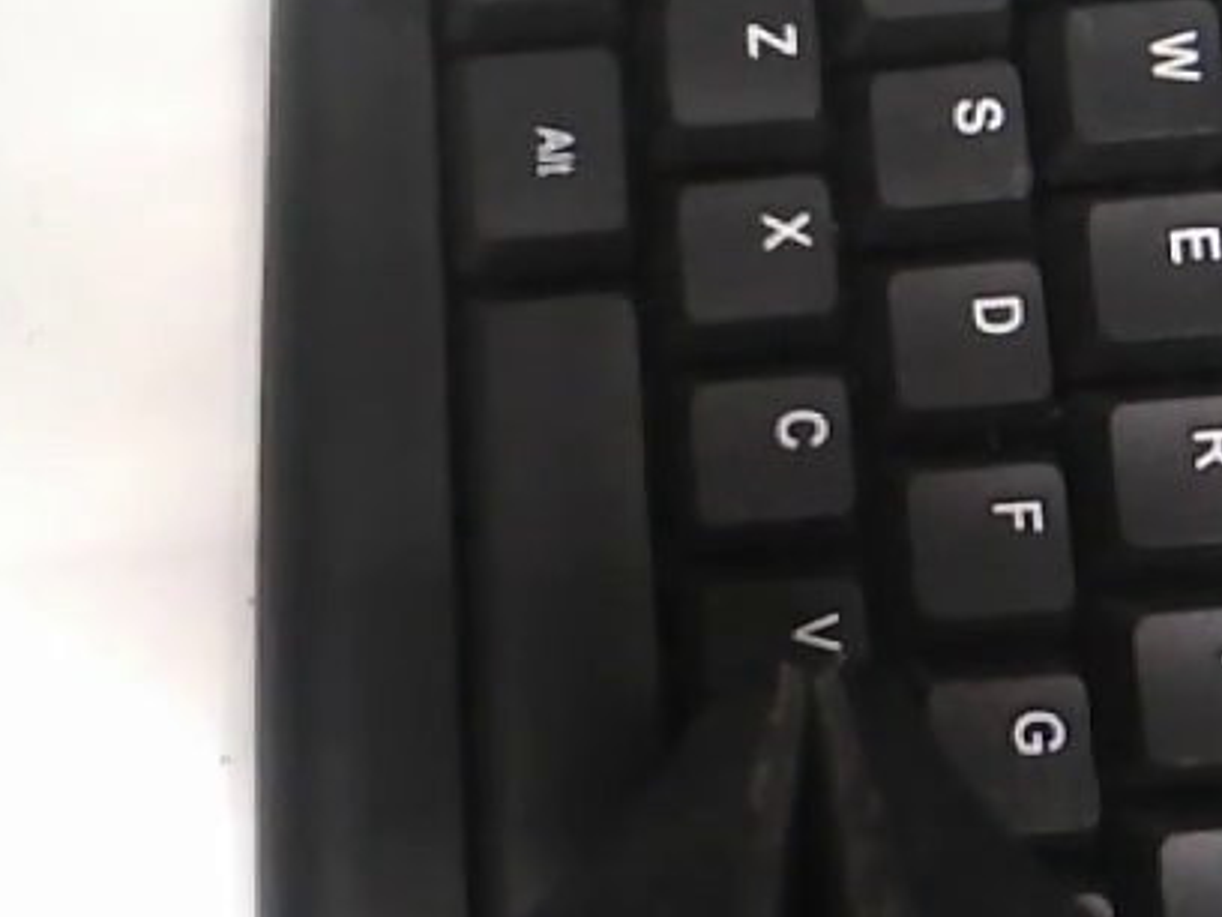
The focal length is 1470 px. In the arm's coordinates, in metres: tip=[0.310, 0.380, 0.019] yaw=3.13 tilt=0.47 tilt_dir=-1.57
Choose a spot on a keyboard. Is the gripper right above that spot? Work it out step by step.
Keyboard: pixel (1100, 253)
Going straight down, the gripper lands at: (804, 827)
Gap right in the image ≈ 0.027 m
Gap up in the image ≈ 0.052 m
Image right, in the arm's axes = (cos(yaw), sin(yaw)) = (cos(3.13), sin(3.13)) = (-1.000, 0.012)
Image up, in the arm's axes = (-sin(yaw), cos(yaw)) = (-0.012, -1.000)
Move = gap right × image right + gap up × image up = 0.027 × (-1.000, 0.012) + 0.052 × (-0.012, -1.000) = (-0.028, -0.052) m
Goal = tip + move = (0.310, 0.380) + (-0.028, -0.052) = (0.282, 0.328) m
Distance to move = √((-0.028)² + (-0.052)²) = 0.059 m
Lined up (within 0.02 m)? 0.059 ≥ 0.02, so no
